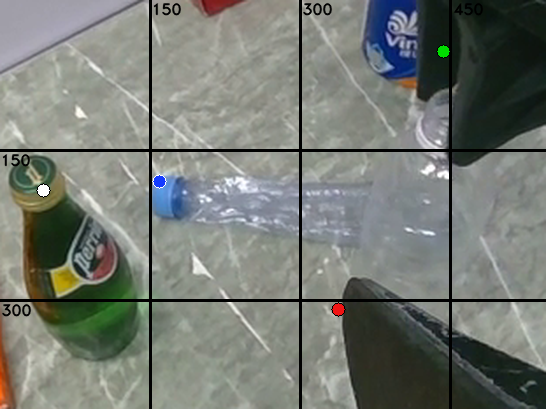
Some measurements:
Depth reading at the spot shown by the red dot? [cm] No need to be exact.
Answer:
About 51 centimeters.
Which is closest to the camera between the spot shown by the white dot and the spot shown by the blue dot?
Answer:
Closer: the spot shown by the white dot
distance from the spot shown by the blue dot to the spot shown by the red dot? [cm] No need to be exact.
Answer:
Just about 17 centimeters.
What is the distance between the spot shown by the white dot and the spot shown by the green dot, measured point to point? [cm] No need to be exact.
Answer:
~21 centimeters
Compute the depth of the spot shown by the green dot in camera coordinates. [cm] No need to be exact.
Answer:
Roughly 34 centimeters from the viewpoint.
